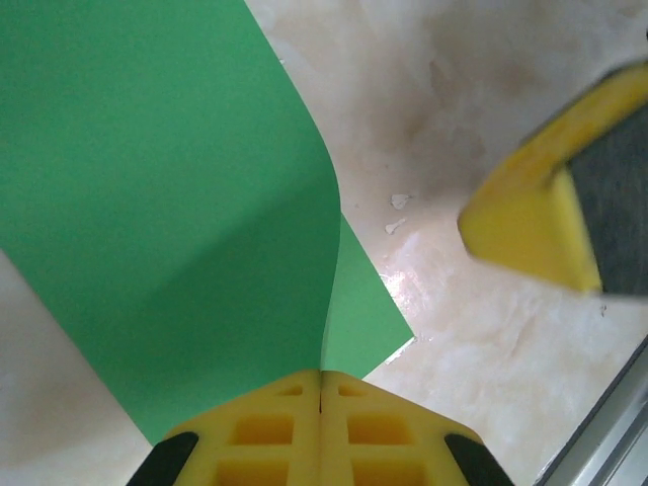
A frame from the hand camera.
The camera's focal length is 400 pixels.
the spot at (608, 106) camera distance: 10.2 cm
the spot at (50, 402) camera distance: 11.9 cm
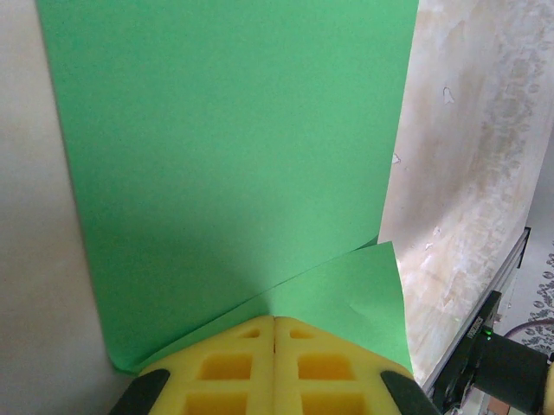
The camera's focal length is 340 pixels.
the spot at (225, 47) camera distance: 6.4 cm
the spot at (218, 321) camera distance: 8.0 cm
